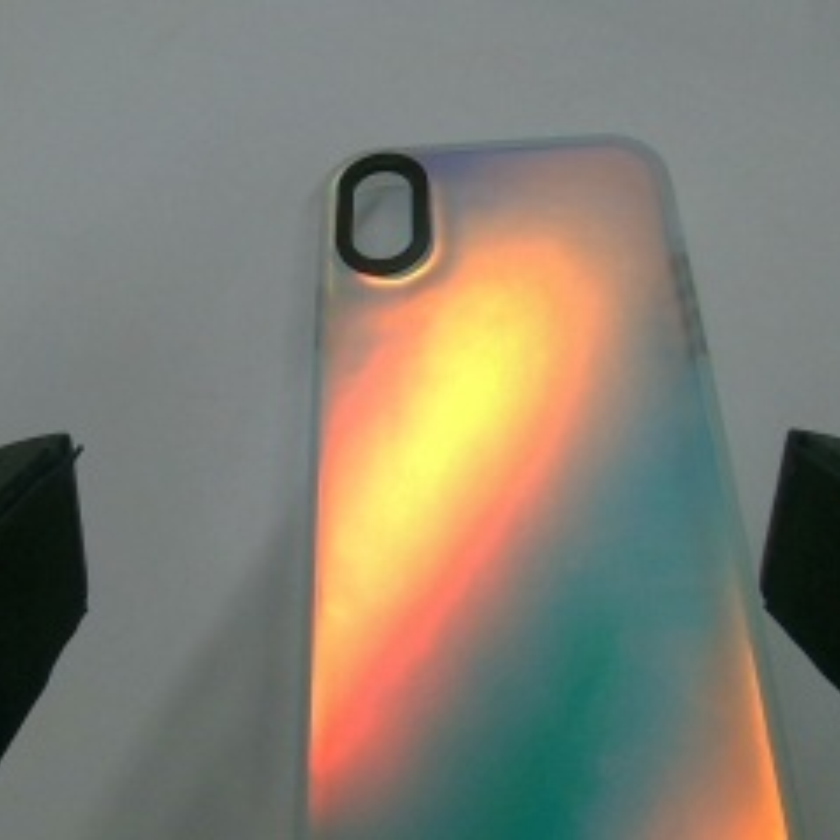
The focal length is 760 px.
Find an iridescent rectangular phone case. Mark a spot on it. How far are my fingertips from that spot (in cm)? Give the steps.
Where the fingertips would meet: pixel (404, 470), depth ≈ 11.4 cm
Iridescent rectangular phone case: pixel (537, 698), depth ≈ 12.7 cm
Ahead = object depth - fingertip depth = 12.7 - 11.4 = 1.3 cm
Right of the fingertips ≈ 2.3 cm
Down from the fingertips ≈ 3.9 cm
Total distance = √(ahead² + right² + down²) = √(1.3² + 2.3² + 3.9²) = 4.7 cm
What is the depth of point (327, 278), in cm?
16.7
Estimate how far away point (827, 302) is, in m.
0.15
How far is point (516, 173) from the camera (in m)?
0.17
